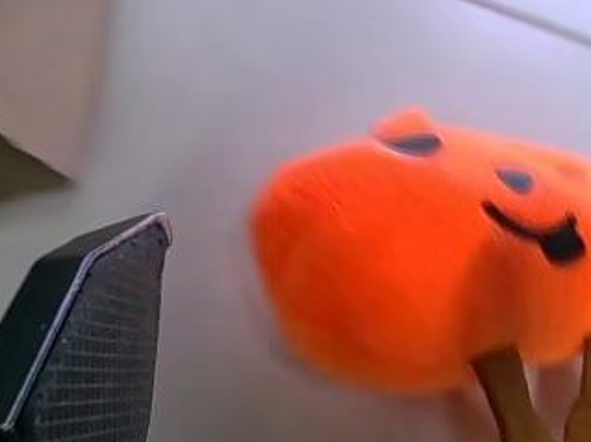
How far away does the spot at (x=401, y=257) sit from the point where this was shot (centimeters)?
about 13cm
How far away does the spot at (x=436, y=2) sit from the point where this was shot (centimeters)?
about 23cm
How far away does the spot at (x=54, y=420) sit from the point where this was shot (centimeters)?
about 7cm
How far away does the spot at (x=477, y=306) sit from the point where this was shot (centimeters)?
about 13cm
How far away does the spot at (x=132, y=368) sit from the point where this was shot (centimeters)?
about 9cm
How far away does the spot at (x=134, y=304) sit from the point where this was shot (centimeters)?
about 9cm
